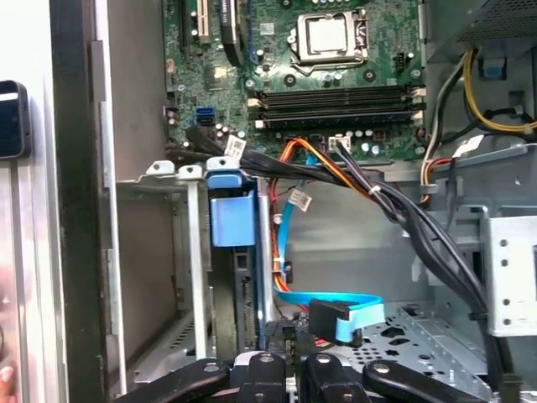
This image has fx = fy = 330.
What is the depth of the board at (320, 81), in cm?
31.5
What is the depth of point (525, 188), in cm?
18.7
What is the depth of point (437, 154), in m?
0.315
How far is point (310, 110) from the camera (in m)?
0.309
